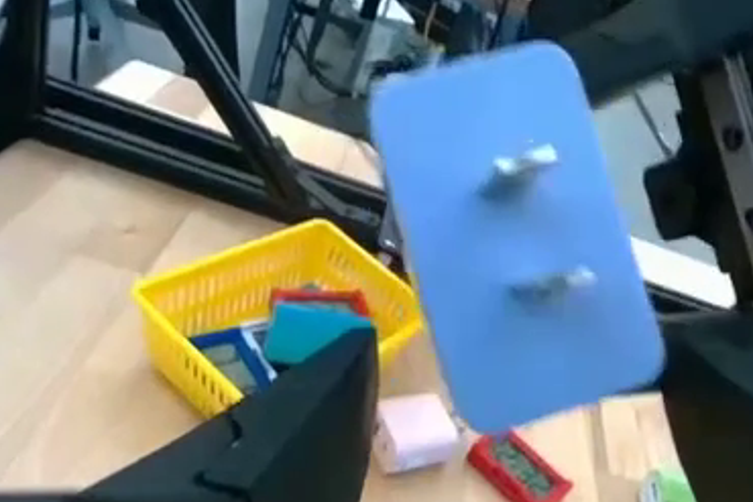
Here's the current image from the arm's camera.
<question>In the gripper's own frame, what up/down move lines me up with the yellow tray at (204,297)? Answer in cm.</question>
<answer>11.7 centimetres down.</answer>
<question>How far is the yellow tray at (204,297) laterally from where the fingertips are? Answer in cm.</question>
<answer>17.1 centimetres to the left.</answer>
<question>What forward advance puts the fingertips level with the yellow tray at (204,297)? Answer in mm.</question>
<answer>271 millimetres.</answer>
